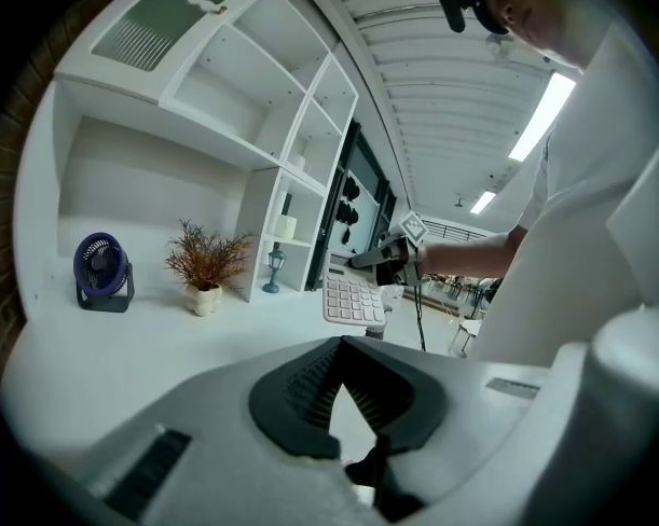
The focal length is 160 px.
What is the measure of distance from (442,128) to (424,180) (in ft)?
5.47

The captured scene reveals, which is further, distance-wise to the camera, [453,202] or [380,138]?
[453,202]

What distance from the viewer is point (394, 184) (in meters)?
3.34

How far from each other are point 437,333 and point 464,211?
363.3 cm

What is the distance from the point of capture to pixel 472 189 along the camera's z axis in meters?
2.57

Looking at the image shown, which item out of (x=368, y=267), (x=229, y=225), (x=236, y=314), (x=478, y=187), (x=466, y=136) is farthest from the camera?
(x=478, y=187)

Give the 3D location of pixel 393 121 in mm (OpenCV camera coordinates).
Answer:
(843, -1909, 1670)

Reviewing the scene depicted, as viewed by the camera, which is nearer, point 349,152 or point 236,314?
point 236,314

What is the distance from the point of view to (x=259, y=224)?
1.775ft

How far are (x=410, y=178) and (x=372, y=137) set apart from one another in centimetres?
171.2

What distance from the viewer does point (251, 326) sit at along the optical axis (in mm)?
442

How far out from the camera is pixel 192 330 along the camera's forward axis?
32.9cm

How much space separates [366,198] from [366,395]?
9.579 feet

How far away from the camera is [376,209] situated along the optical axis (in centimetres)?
320.9

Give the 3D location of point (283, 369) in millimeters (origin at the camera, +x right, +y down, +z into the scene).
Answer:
(-22, 51, 69)

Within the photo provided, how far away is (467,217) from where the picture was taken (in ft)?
12.72

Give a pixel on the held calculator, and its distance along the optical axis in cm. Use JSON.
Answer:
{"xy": [354, 299], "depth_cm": 28.5}

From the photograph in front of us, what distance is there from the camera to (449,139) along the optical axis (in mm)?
1668
